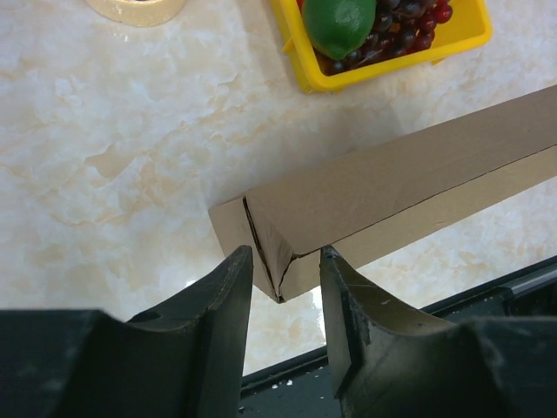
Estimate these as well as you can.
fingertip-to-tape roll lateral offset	Left: 134 mm
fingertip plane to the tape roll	261 mm
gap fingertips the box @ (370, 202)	56 mm
